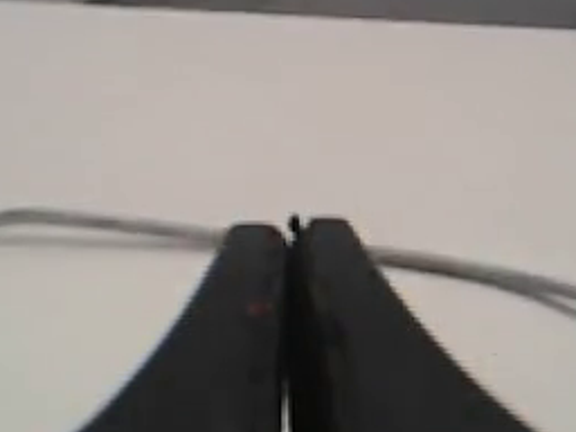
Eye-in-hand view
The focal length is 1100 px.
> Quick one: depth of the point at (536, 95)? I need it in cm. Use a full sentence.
Seen from the camera, the point at (536, 95) lies at a depth of 62 centimeters.
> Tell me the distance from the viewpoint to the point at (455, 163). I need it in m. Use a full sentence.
The point at (455, 163) sits 0.55 meters from the camera.
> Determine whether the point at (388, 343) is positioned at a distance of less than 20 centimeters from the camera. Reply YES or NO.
YES
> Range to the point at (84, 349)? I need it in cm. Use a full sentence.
From the lens, the point at (84, 349) is about 42 centimeters away.
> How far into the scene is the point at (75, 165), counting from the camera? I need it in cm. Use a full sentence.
The z-distance from the camera to the point at (75, 165) is 52 centimeters.
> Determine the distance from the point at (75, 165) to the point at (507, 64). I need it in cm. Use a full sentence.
Measured in 3D, the distance from the point at (75, 165) to the point at (507, 64) is 27 centimeters.
